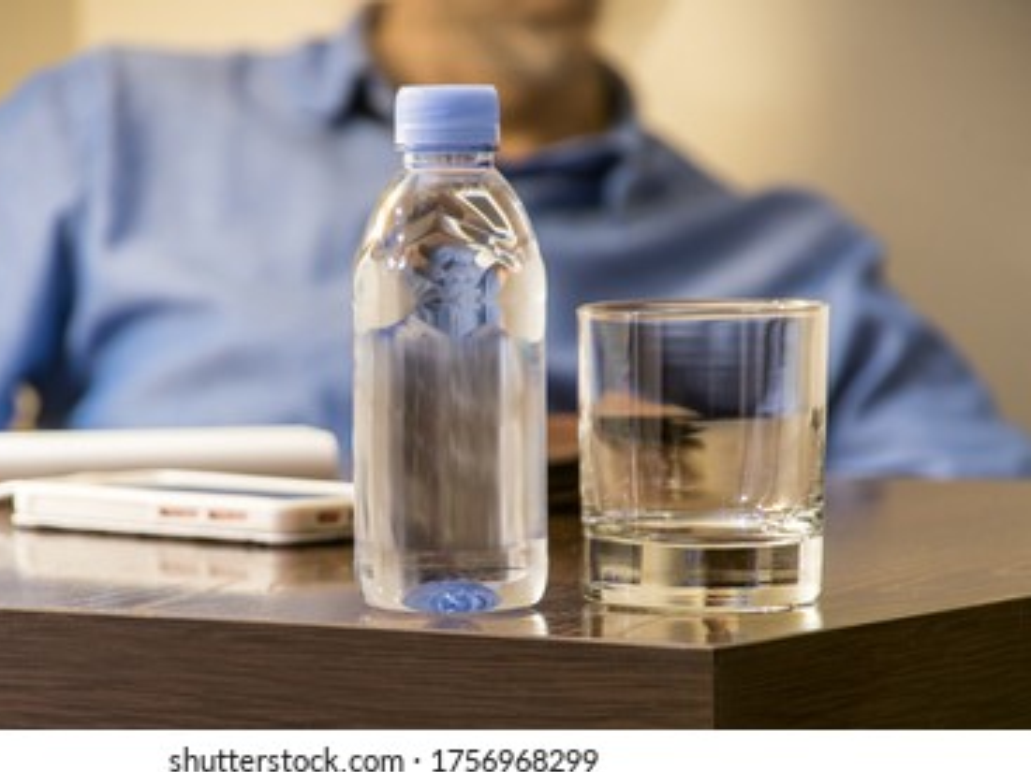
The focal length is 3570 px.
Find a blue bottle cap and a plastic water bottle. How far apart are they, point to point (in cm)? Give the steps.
Blue bottle cap: pixel (445, 116), depth ≈ 106.3 cm
Plastic water bottle: pixel (450, 371), depth ≈ 109.0 cm
Gap in the image plane ≈ 7.6 cm
Depth gap = 109.0 - 106.3 = 2.7 cm
Distance = √(gap in the image plane² + depth gap²) = √(7.6² + 2.7²) = 8.1 cm
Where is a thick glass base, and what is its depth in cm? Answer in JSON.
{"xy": [703, 571], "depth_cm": 104.2}
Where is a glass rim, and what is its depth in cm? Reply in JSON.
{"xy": [700, 310], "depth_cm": 104.6}
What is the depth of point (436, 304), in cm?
110.7
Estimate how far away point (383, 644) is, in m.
1.028
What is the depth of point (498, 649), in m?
1.012
